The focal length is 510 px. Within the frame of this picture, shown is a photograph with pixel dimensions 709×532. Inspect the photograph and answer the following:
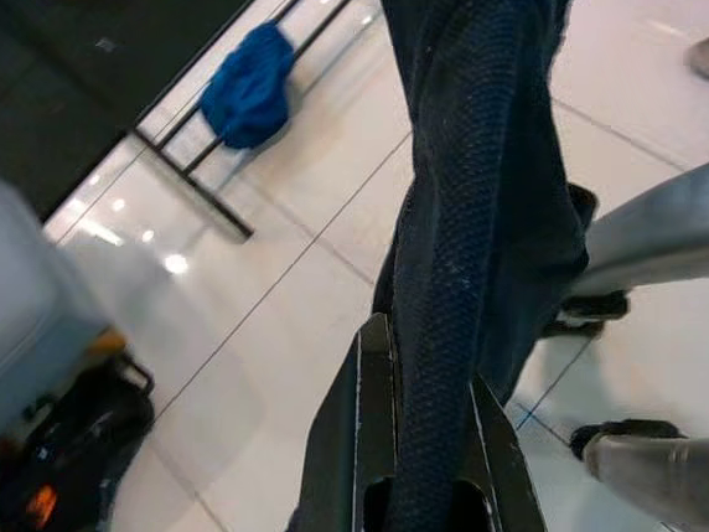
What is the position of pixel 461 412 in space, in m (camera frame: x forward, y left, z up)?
(0.063, -0.013, -0.018)

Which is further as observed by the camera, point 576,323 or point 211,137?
point 211,137

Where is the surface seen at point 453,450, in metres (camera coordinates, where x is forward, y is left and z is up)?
(0.062, -0.012, -0.023)

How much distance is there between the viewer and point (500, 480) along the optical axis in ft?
0.213

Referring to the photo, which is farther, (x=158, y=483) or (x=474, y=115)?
(x=158, y=483)

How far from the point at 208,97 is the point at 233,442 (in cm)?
68.4

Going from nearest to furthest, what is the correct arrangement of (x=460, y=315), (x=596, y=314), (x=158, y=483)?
(x=460, y=315) < (x=596, y=314) < (x=158, y=483)

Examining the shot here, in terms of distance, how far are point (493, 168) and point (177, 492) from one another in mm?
982

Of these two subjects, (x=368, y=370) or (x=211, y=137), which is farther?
(x=211, y=137)

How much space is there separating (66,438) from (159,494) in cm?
18.7

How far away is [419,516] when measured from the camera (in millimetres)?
61

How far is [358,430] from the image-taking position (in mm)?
71

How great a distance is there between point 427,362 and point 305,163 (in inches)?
40.46

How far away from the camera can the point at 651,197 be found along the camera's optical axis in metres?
0.432

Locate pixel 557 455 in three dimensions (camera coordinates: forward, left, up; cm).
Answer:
(73.9, -29.9, -28.0)

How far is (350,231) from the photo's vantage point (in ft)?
3.206

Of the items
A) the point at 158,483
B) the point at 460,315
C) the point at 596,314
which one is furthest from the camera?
the point at 158,483

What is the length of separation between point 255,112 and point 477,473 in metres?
1.029

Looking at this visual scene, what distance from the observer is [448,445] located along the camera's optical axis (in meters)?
0.062

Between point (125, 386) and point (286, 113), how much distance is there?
61.4 centimetres

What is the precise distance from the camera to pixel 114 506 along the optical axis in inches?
35.69

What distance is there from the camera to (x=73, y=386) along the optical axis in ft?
2.920

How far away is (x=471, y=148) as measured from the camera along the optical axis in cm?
6.6
